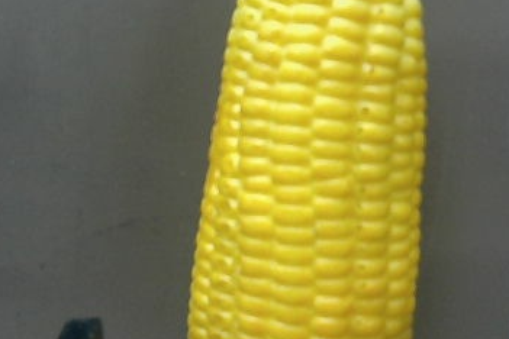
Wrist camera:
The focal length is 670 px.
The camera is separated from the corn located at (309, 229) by 127 millimeters.
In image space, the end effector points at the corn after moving up.
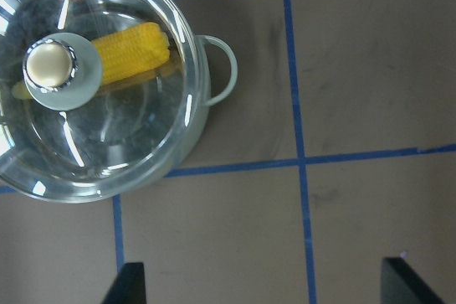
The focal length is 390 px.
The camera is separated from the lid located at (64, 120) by 451 millimeters.
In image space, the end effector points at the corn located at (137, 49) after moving up.
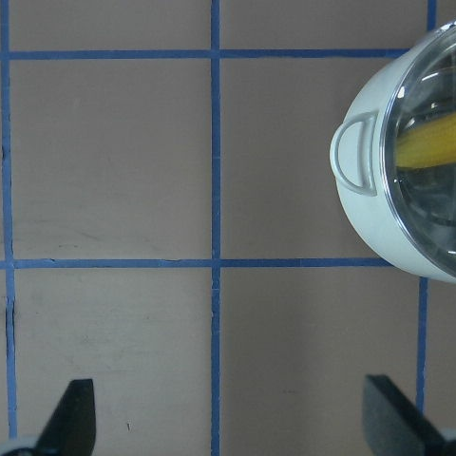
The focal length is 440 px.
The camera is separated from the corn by 414 millimeters.
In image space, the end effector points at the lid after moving up.
